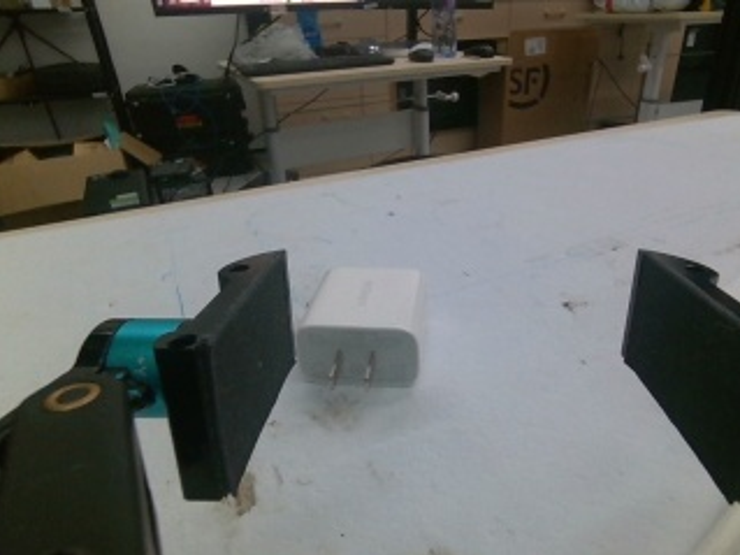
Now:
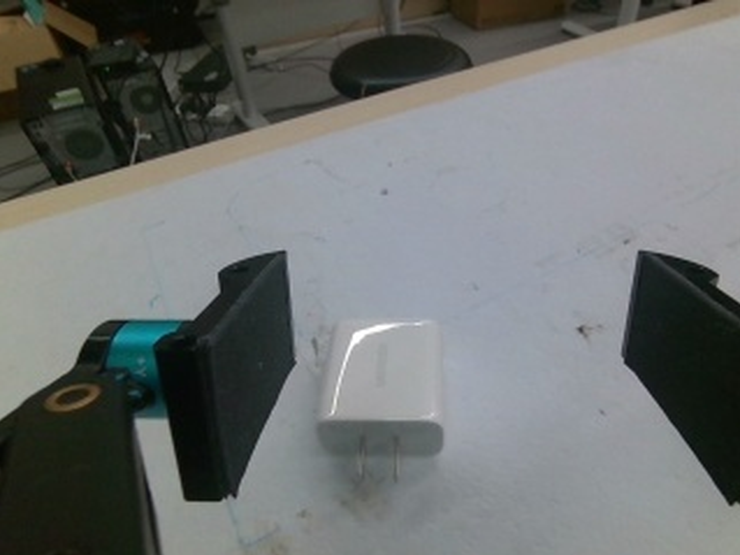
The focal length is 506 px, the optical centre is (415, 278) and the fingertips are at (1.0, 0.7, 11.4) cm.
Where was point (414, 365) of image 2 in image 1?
[395, 294]
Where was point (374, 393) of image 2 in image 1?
[354, 310]
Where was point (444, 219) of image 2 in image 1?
[443, 231]
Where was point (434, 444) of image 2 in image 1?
[410, 367]
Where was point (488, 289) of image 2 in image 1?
[479, 275]
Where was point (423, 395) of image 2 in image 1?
[400, 313]
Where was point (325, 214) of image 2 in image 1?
[334, 226]
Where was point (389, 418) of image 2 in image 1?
[366, 325]
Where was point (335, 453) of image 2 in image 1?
[313, 379]
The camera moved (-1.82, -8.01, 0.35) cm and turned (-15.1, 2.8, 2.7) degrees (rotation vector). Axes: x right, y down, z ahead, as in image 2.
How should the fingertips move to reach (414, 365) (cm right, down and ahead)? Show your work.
Same point in image 1: (395, 294)
Lens distortion: small
With the camera's turn undone = (395, 294) rotated by (15.1, -2.8, -2.7) degrees = (367, 160)
Parallax in y = 160 − 365 = -205 px
Pixels from centre = 160 − 278 = -118 px
Depth = (focal length × move down − pixels from centre × move ahead) ÷ parallax = (506 × (-8.01) − (-118) × 0.35) ÷ (-205) = (-4053.06 − (-41.3)) ÷ (-205) = -4011.76 ÷ (-205) = 19.6 cm
Right of the camera = (x − centre x) × depth ÷ focal length = (414 − 415) × 19.6 ÷ 506 = 0.0 cm
Down from the camera = (y − centre y) × depth ÷ focal length = (365 − 278) × 19.6 ÷ 506 = 3.4 cm
From the fingertips = (right, down, depth) − fingertips = (0.0, 3.4, 19.6) − (1.0, 0.7, 11.4) = (-1.0, 2.7, 8.2) cm
Between the fingers? no
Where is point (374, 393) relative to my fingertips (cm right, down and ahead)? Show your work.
Same point in image 1: (354, 310)
Lens distortion: small
With the camera's turn undone = (354, 310) rotated by (15.1, -2.8, -2.7) degrees = (326, 179)
Parallax in y = 179 − 393 = -214 px
Pixels from centre = 179 − 278 = -99 px
Depth = (focal length × move down − pixels from centre × move ahead) ÷ parallax = (506 × (-8.01) − (-99) × 0.35) ÷ (-214) = (-4053.06 − (-34.65)) ÷ (-214) = -4018.41 ÷ (-214) = 18.8 cm
Right of the camera = (x − centre x) × depth ÷ focal length = (374 − 415) × 18.8 ÷ 506 = -1.5 cm
Down from the camera = (y − centre y) × depth ÷ focal length = (393 − 278) × 18.8 ÷ 506 = 4.3 cm
From the fingertips = (right, down, depth) − fingertips = (-1.5, 4.3, 18.8) − (1.0, 0.7, 11.4) = (-2.5, 3.6, 7.4) cm
Between the fingers? no
